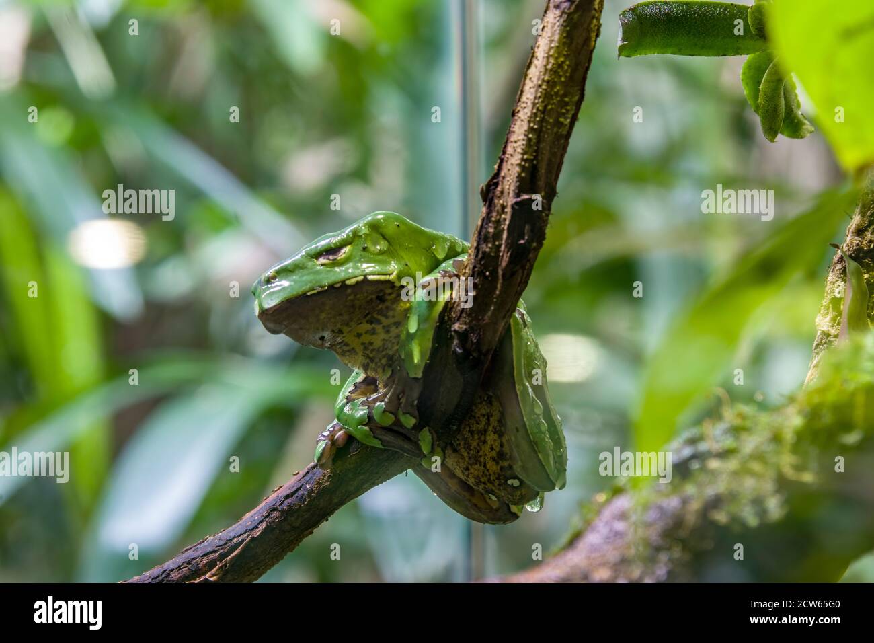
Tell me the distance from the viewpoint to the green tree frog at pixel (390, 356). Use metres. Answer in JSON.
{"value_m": 0.283}
